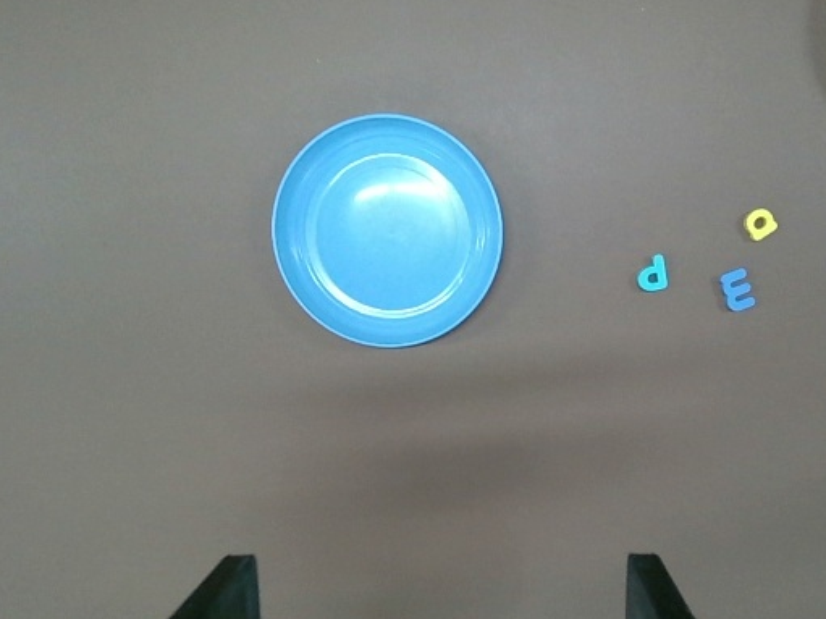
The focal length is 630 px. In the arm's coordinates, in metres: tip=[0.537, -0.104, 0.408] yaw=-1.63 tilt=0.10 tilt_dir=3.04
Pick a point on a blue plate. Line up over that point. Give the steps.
Blue plate: at (387, 207)
Spot straight below the gripper: (474, 316)
Gap right in the picture ~ -0.074 m
Gap up in the picture ~ 0.099 m
Picture right, in the arm's axes = (cos(yaw), sin(yaw)) = (cos(-1.63), sin(-1.63)) = (-0.059, -0.998)
Picture up, in the arm's axes = (-sin(yaw), cos(yaw)) = (0.998, -0.059)
Move = gap right * picture right + gap up * picture up = -0.074 * (-0.059, -0.998) + 0.099 * (0.998, -0.059) = (0.103, 0.068) m
Target = tip + move = (0.537, -0.104) + (0.103, 0.068) = (0.640, -0.036) m
Length of the move = sqrt(0.103**2 + 0.068**2) = 0.123 m
Already lined up (within 0.02 m)? 0.123 >= 0.02, so no
